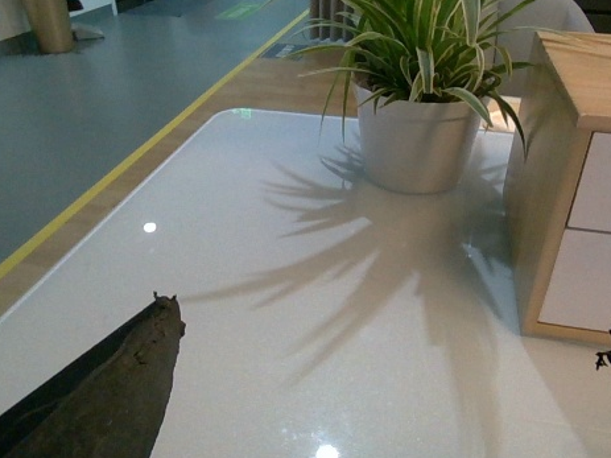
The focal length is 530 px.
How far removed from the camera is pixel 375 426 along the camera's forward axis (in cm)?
39.3

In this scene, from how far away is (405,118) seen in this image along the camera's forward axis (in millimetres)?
604

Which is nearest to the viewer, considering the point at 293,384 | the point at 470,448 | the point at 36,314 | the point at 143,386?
the point at 143,386

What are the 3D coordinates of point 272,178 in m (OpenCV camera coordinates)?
(-0.044, -0.068, 0.718)

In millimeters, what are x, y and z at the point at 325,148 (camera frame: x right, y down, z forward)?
(31, -122, 791)

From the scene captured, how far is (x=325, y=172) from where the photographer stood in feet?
2.400

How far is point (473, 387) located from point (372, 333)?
9.8cm

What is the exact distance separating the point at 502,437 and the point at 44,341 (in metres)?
0.387

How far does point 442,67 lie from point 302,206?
233 mm

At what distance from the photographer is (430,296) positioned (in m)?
0.513

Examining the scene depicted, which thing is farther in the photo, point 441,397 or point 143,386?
point 441,397

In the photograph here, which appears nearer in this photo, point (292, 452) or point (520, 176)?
point (292, 452)

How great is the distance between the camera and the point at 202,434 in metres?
0.393

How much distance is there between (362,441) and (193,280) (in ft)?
0.798

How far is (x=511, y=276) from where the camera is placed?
53.5cm

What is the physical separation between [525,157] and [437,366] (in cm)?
24.3

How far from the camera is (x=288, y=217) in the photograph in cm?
63.7

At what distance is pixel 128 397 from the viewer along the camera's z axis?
8.3 cm

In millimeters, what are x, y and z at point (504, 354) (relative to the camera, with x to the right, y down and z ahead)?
(172, 108, 446)

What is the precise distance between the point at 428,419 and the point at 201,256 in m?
0.293

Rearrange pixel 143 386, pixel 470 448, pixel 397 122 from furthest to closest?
1. pixel 397 122
2. pixel 470 448
3. pixel 143 386

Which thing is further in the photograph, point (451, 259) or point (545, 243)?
point (451, 259)

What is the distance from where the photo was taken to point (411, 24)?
0.559m
